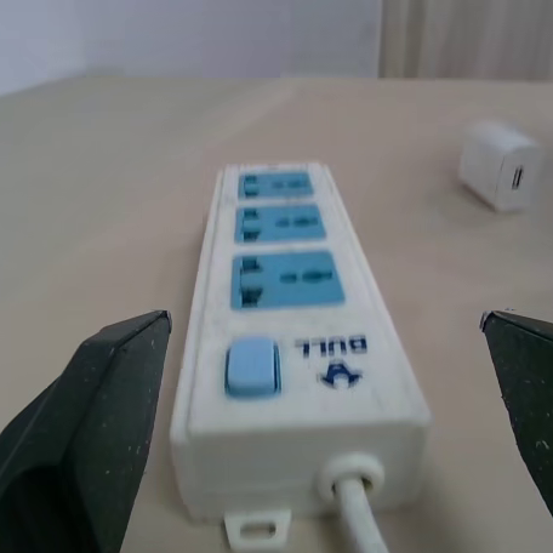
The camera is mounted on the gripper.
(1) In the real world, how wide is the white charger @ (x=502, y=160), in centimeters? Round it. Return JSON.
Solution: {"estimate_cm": 4}
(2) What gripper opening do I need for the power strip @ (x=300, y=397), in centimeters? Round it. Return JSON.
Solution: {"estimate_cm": 6}
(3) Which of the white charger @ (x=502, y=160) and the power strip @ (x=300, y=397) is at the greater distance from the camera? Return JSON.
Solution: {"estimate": "white charger"}
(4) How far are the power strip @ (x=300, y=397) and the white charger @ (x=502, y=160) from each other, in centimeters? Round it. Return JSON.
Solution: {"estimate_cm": 20}
